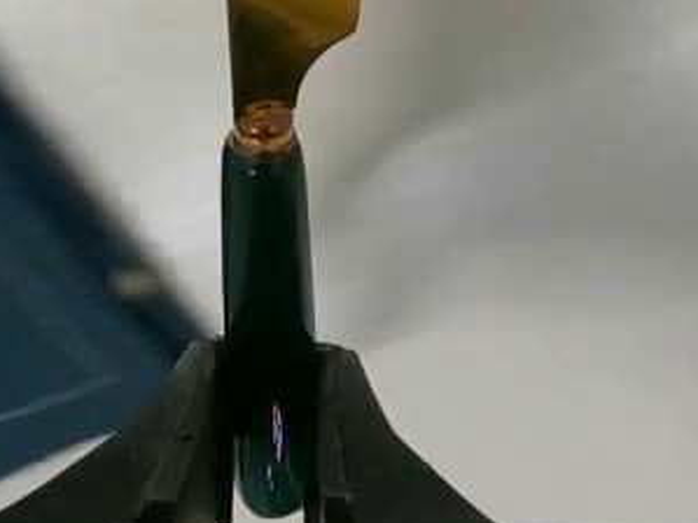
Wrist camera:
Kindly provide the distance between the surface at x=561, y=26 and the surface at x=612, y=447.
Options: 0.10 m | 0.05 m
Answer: 0.10 m
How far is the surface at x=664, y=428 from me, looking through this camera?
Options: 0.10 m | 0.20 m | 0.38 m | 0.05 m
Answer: 0.20 m
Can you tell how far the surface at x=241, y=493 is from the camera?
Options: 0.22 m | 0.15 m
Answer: 0.15 m
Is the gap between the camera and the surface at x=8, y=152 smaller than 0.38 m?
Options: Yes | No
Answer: Yes
